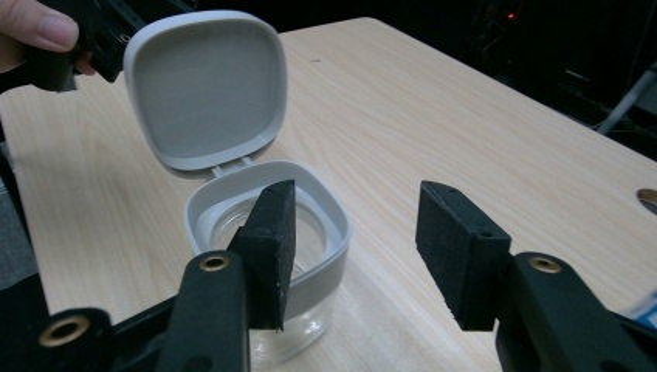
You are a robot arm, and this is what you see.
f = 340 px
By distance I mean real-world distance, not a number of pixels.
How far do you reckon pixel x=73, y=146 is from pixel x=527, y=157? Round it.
49 centimetres

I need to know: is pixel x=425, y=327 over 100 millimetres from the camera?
yes

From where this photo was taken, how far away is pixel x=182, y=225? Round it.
28 centimetres

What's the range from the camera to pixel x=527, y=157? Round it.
39 centimetres

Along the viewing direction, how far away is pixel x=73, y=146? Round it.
33 centimetres

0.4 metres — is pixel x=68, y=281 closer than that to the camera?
yes

